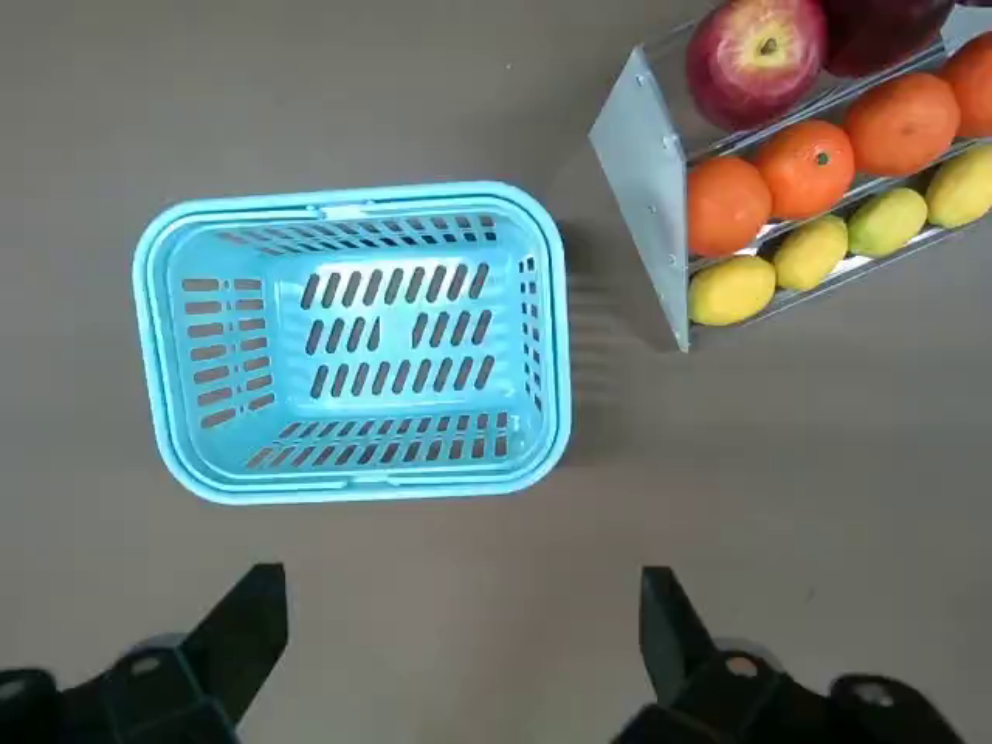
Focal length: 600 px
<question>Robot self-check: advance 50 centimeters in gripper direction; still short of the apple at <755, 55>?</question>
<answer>No</answer>
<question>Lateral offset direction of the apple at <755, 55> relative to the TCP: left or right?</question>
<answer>Right</answer>
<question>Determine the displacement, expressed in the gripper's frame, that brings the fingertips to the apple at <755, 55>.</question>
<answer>Right 15.2 centimeters, then up 21.2 centimeters, then forward 21.7 centimeters</answer>
